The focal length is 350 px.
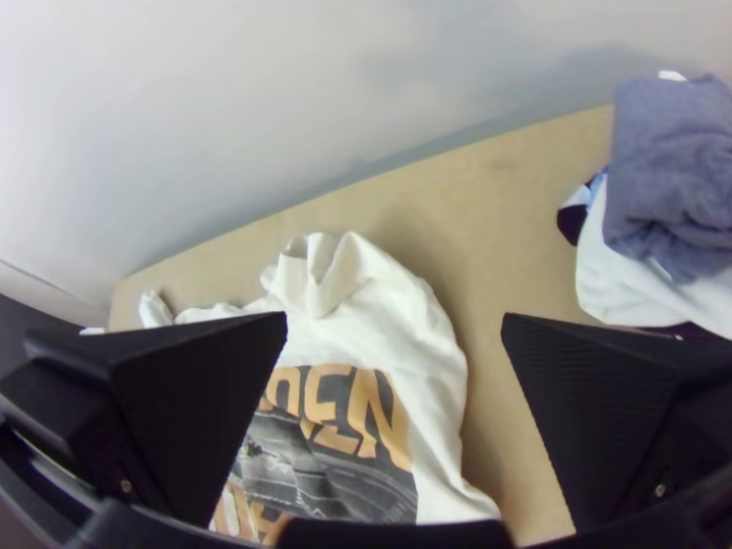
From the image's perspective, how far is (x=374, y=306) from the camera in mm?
335

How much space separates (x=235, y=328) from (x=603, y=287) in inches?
8.69

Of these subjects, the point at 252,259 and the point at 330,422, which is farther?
the point at 252,259

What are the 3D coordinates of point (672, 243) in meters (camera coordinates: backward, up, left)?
(-0.136, 0.011, -0.167)

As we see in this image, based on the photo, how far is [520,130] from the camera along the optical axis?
0.33 m

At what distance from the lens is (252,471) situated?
0.36 meters

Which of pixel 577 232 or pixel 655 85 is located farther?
pixel 577 232

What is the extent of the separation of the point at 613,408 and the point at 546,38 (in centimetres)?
37.6

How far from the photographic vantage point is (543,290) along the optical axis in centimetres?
27.4

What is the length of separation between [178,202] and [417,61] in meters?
0.42

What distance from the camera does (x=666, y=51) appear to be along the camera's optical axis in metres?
0.24

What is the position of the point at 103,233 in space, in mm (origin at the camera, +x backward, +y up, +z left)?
(-552, 62, 531)

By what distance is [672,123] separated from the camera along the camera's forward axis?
0.428 feet

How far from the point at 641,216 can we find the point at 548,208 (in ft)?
0.52

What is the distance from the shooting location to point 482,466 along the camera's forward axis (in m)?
0.26

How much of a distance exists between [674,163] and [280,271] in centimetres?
35.1

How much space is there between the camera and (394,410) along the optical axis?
277mm

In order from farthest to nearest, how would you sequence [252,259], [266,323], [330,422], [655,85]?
[252,259] → [330,422] → [655,85] → [266,323]

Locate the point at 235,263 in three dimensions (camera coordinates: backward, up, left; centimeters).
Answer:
(-48.5, 1.2, 19.1)

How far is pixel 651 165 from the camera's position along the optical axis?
13.6 cm

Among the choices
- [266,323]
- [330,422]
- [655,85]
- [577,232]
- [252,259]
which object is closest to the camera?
[266,323]

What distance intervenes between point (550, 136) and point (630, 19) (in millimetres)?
189

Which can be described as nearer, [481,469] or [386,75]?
[481,469]
